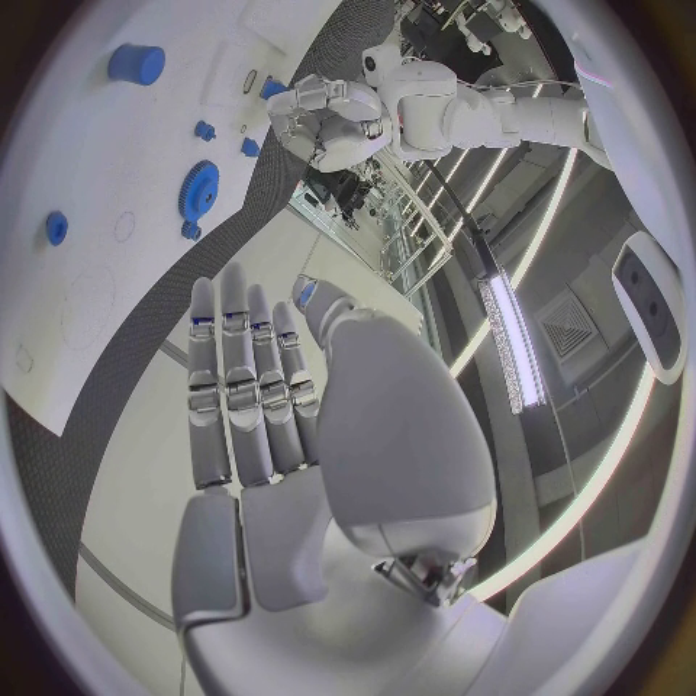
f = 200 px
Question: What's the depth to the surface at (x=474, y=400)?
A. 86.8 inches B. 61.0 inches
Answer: A.

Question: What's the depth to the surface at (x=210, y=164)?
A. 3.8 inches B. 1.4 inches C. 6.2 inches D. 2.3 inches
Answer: C.

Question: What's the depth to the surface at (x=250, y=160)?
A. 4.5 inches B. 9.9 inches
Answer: B.

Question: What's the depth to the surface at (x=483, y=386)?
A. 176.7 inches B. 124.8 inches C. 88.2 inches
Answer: C.

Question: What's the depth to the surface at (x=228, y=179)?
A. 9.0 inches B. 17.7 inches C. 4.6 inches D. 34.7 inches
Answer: A.

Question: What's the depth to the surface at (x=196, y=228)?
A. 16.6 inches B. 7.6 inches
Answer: B.

